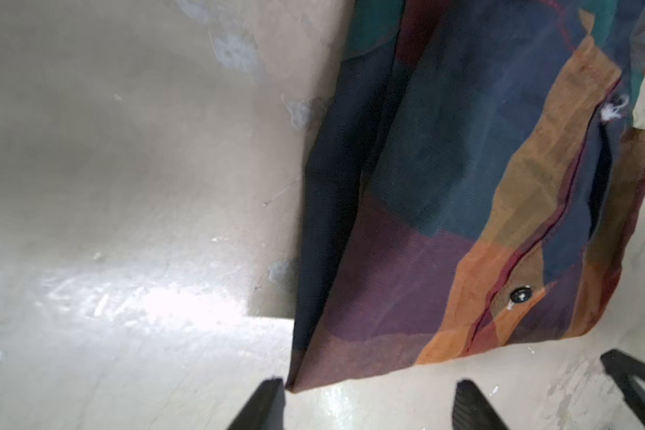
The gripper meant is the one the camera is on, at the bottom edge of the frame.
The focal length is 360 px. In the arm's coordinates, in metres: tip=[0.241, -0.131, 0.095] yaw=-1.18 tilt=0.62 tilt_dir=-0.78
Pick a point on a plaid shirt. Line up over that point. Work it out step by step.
Plaid shirt: at (469, 157)
Going straight down, the gripper lands at: (258, 275)
Error right in the picture ≈ 0.058 m
Error up in the picture ≈ 0.053 m
Picture right, in the arm's axes = (cos(yaw), sin(yaw)) = (cos(-1.18), sin(-1.18)) = (0.381, -0.925)
Picture up, in the arm's axes = (-sin(yaw), cos(yaw)) = (0.925, 0.381)
Move = error right × picture right + error up × picture up = 0.058 × (0.381, -0.925) + 0.053 × (0.925, 0.381) = (0.071, -0.033) m
Target = tip + move = (0.241, -0.131) + (0.071, -0.033) = (0.312, -0.164) m
Length of the move = √(0.071² + (-0.033)²) = 0.078 m
Lined up before moving (within 0.02 m)? 0.078 ≥ 0.02, so no
